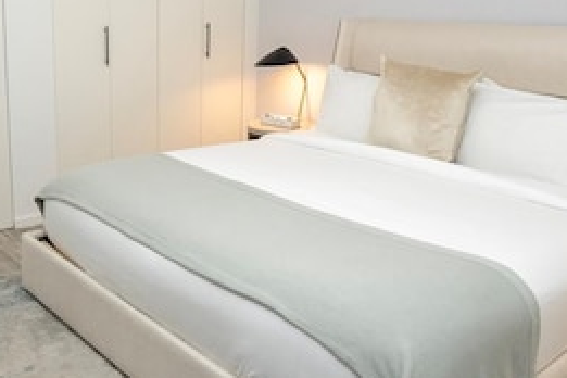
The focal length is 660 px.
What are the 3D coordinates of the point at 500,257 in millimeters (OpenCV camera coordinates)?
(606, 189, 1997)

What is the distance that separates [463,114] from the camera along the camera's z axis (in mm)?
3054

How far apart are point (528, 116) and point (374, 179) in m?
0.74

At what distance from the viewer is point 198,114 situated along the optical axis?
4419mm

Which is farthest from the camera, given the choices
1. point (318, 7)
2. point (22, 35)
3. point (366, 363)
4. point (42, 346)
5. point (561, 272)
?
point (318, 7)

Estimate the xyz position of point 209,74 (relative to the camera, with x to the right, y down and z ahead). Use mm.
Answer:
(-518, -781, 4406)

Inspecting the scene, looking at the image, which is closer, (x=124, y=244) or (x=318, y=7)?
(x=124, y=244)

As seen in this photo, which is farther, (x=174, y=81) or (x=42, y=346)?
(x=174, y=81)

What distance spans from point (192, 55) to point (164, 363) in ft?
8.59

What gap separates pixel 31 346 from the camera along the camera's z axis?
8.05ft

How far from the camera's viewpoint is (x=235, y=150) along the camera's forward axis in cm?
317

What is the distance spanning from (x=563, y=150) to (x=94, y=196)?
187cm

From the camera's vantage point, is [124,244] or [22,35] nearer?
[124,244]

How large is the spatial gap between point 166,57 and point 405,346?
301 centimetres

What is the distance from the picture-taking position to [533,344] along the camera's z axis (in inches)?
73.2

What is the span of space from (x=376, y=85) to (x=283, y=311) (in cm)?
197

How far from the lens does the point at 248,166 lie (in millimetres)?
2881

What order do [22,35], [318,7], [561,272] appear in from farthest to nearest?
[318,7] → [22,35] → [561,272]

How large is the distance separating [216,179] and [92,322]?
720 millimetres

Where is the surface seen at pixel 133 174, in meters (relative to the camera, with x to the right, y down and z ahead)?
(-0.61, -0.06, 2.60)

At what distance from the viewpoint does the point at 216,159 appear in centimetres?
296

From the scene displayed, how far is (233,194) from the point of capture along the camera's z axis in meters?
2.42

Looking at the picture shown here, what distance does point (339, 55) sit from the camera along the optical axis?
3923mm
